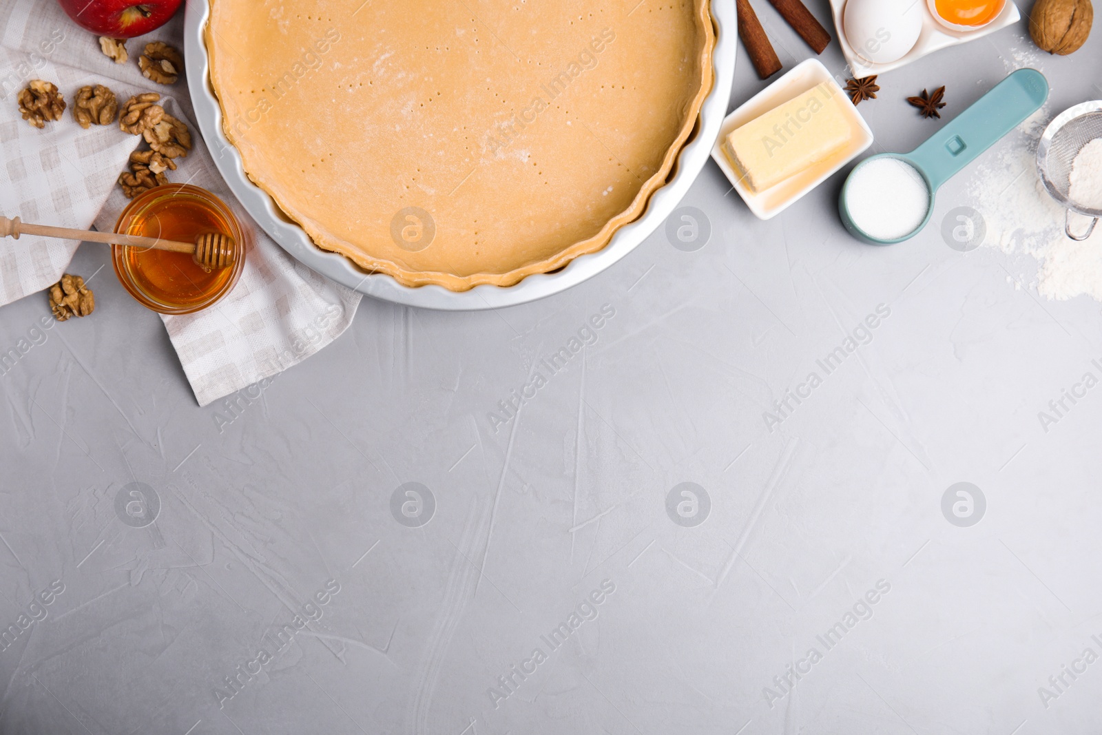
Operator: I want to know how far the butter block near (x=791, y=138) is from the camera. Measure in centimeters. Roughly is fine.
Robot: approx. 44 centimeters
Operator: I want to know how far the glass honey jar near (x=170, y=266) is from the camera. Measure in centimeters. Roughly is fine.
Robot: approx. 44 centimeters
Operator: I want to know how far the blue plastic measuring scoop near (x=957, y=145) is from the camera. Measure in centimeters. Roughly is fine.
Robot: approx. 46 centimeters
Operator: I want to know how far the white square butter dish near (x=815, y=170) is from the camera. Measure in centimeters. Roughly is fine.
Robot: approx. 45 centimeters
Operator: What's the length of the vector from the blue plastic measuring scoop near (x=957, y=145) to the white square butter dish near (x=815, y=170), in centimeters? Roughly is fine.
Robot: approx. 9 centimeters
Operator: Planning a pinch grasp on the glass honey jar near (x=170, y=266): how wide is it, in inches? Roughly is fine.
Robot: approx. 3 inches
